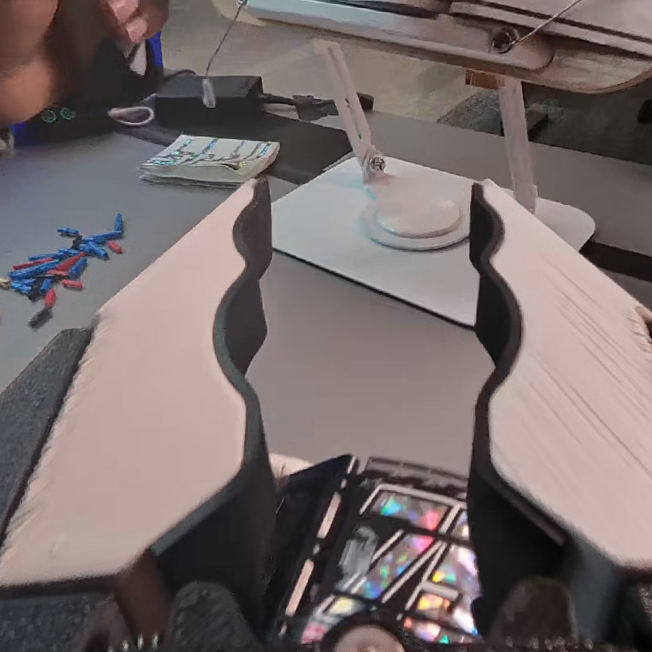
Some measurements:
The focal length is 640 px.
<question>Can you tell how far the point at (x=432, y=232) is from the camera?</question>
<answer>44.2 cm</answer>
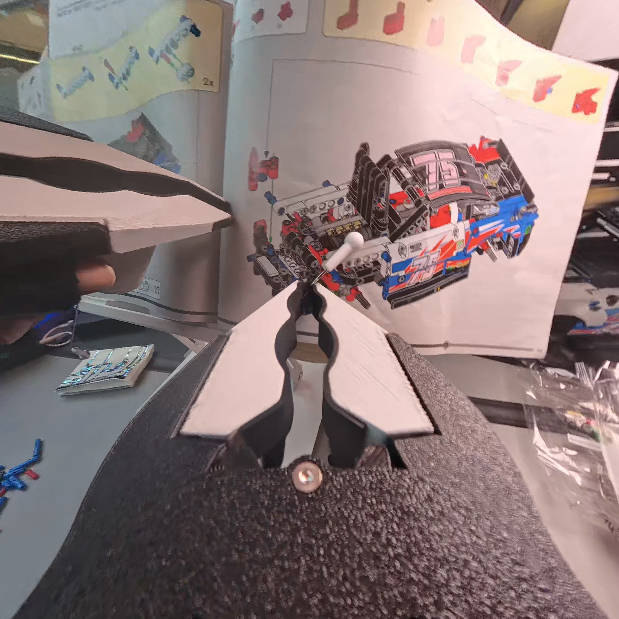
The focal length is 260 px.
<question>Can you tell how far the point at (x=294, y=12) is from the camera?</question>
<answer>12.6 cm</answer>
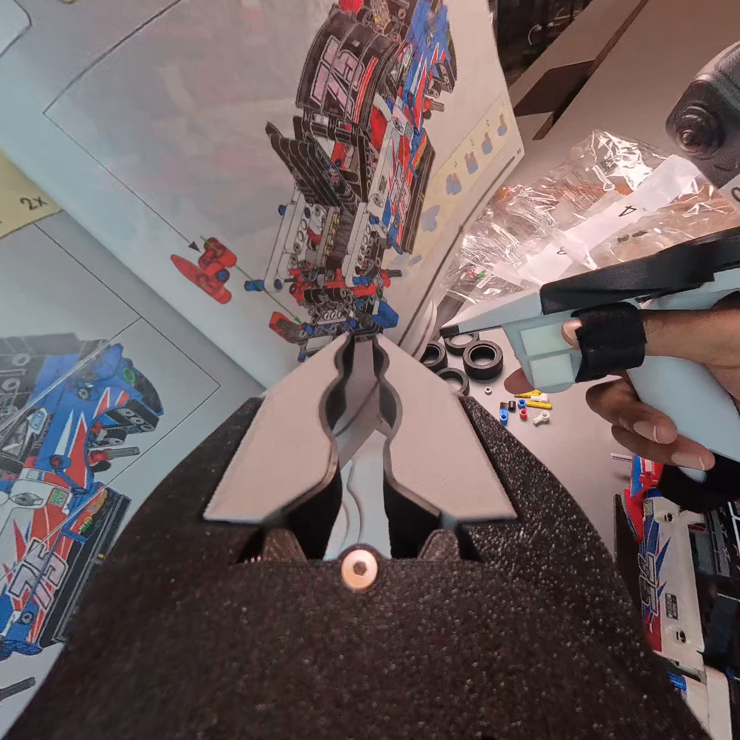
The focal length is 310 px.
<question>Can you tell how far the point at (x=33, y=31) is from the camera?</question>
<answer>9.0 cm</answer>
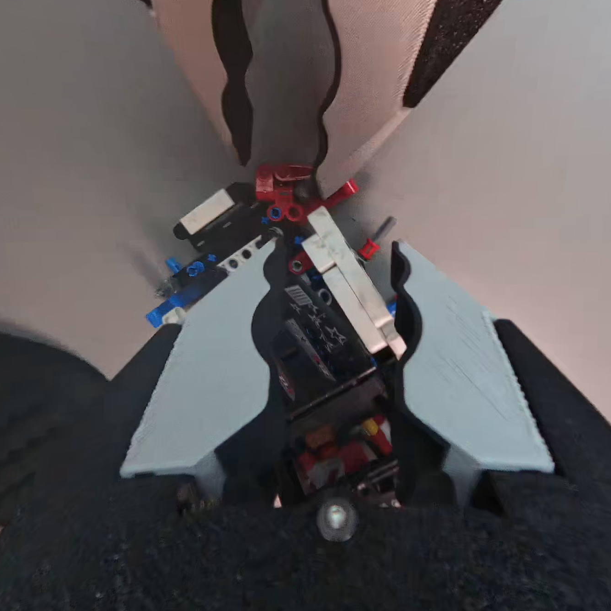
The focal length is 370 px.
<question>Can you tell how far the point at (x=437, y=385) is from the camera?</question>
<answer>7.6 cm</answer>
